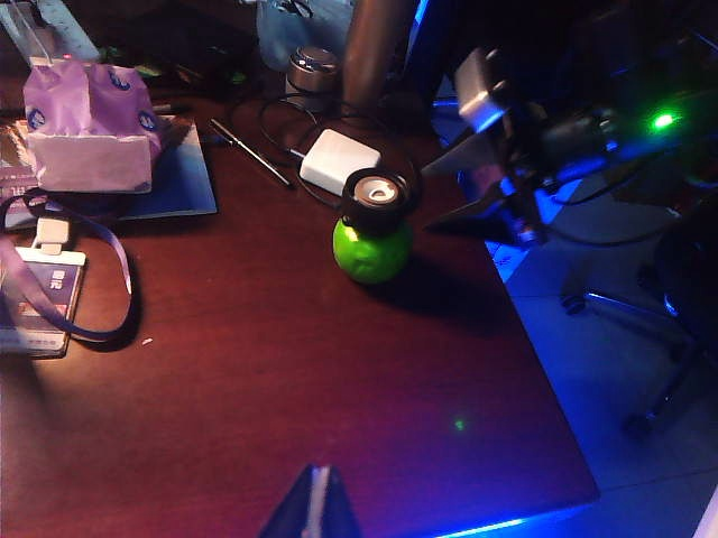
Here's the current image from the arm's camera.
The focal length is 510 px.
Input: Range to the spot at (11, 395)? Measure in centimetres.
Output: approximately 39cm
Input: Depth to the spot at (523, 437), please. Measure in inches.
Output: approximately 19in
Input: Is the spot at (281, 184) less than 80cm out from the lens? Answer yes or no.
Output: yes
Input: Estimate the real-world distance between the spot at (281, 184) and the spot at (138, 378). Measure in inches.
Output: approximately 11in
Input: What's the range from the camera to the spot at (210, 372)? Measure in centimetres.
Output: approximately 44cm
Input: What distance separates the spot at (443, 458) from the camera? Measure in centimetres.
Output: approximately 44cm
